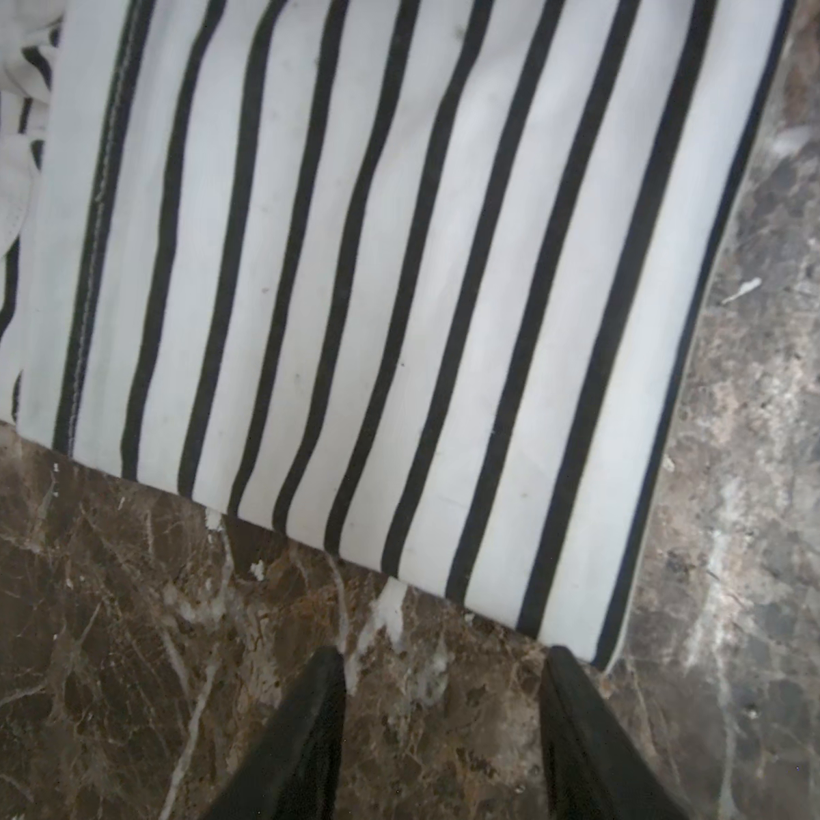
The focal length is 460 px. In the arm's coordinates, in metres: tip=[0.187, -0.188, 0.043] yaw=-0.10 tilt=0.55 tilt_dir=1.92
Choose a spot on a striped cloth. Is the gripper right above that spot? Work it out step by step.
Striped cloth: pixel (335, 297)
Spot straight below the gripper: (476, 600)
Gap right in the picture ≈ -0.042 m
Gap up in the picture ≈ 0.083 m
Picture right, in the arm's axes = (cos(yaw), sin(yaw)) = (cos(-0.10), sin(-0.10)) = (0.995, -0.100)
Picture up, in the arm's axes = (-sin(yaw), cos(yaw)) = (0.100, 0.995)
Move = gap right · picture right + gap up · picture up = -0.042 · (0.995, -0.100) + 0.083 · (0.100, 0.995) = (-0.033, 0.087) m
Target = tip + move = (0.187, -0.188) + (-0.033, 0.087) = (0.154, -0.101) m
Distance to move = √((-0.033)² + 0.087²) = 0.093 m
Lined up (within 0.02 m)? 0.093 ≥ 0.02, so no
